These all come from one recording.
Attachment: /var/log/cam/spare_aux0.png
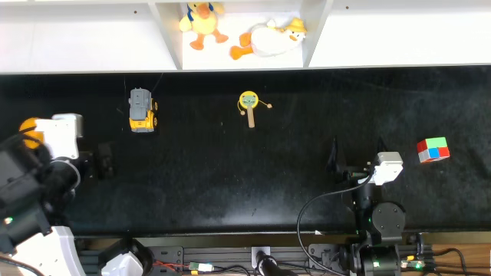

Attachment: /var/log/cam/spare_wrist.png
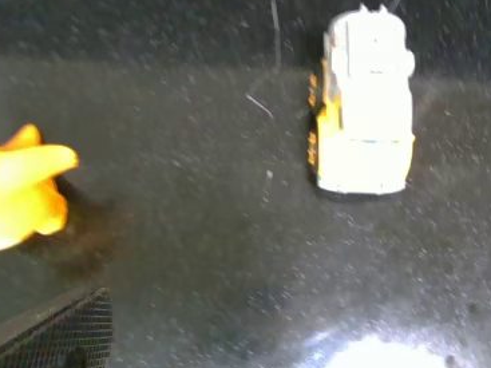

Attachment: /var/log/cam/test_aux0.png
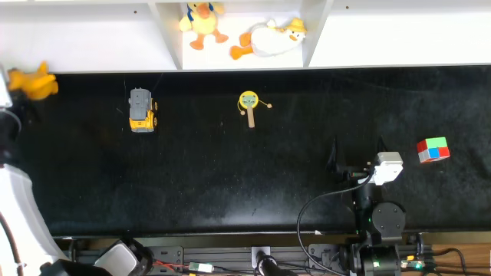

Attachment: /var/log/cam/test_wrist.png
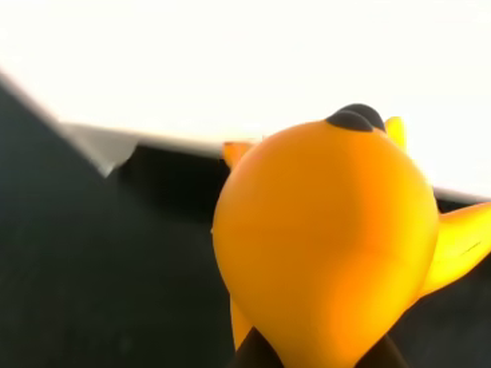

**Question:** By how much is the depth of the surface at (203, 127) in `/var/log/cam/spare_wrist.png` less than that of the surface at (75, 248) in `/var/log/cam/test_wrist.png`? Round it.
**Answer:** 3 inches

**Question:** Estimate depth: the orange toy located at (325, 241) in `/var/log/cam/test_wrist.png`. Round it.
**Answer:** 3 inches

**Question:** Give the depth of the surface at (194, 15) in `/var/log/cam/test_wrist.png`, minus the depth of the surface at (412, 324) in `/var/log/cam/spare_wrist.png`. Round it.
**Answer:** 3 inches

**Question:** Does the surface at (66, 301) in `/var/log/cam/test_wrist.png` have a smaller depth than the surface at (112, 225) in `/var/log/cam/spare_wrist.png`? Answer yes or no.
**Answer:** no

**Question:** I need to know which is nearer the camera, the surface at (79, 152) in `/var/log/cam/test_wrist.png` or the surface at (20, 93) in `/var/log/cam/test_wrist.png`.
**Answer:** the surface at (20, 93) in `/var/log/cam/test_wrist.png`

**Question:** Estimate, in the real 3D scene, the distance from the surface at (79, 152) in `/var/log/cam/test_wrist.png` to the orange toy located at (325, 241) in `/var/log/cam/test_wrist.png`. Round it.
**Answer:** 16 inches

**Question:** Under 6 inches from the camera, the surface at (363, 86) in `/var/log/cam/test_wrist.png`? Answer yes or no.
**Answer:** no

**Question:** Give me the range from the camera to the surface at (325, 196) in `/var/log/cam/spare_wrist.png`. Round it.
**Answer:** 12 inches

